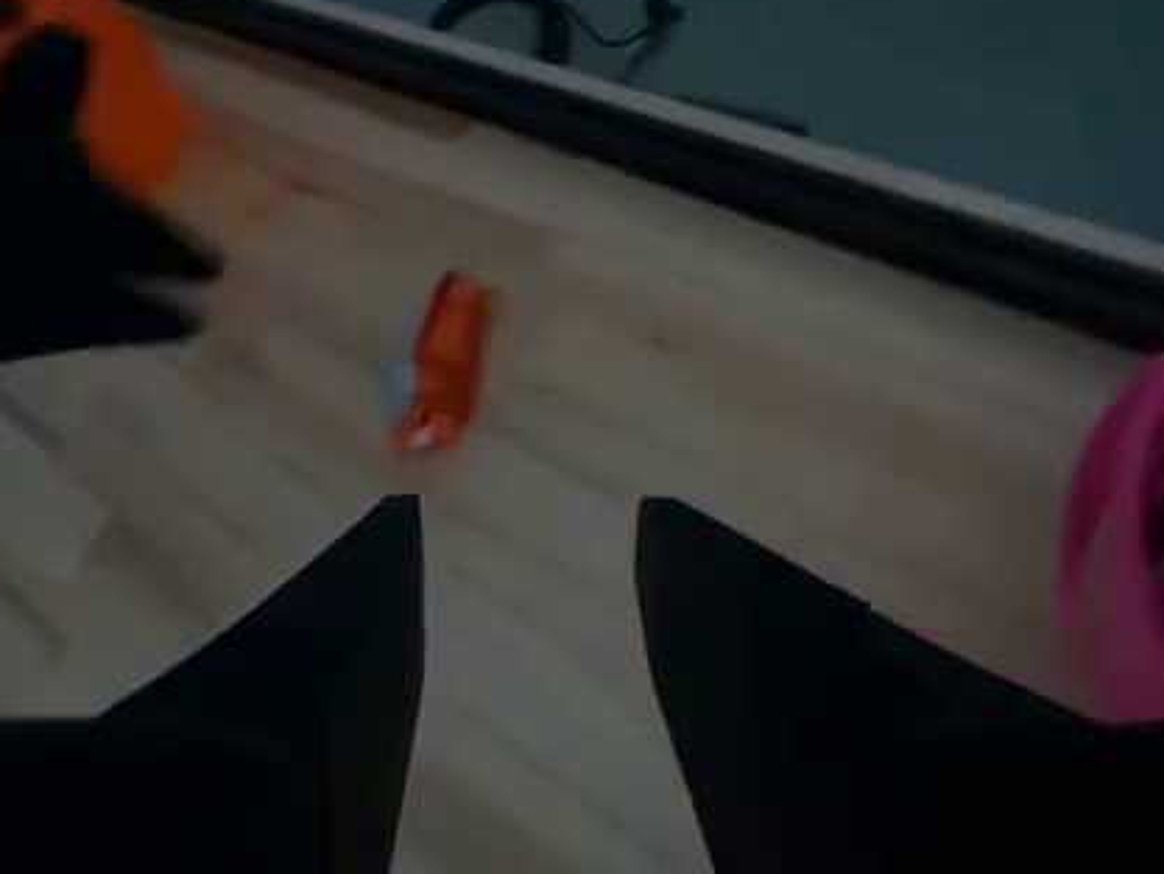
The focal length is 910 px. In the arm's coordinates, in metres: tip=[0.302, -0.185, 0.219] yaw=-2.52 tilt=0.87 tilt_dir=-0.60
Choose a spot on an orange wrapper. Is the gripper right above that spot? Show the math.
Orange wrapper: pixel (436, 381)
Going straight down, the gripper lands at: (748, 706)
Offset right in the image ≈ -0.106 m
Offset up in the image ≈ 0.130 m
Image right, in the arm's axes = (cos(yaw), sin(yaw)) = (cos(-2.52), sin(-2.52)) = (-0.813, -0.582)
Image up, in the arm's axes = (-sin(yaw), cos(yaw)) = (0.582, -0.813)
Move = offset right × image right + offset up × image up = -0.106 × (-0.813, -0.582) + 0.130 × (0.582, -0.813) = (0.162, -0.044) m
Target = tip + move = (0.302, -0.185) + (0.162, -0.044) = (0.464, -0.229) m
Length of the move = √(0.162² + (-0.044)²) = 0.168 m
Lined up (within 0.02 m)? 0.168 ≥ 0.02, so no
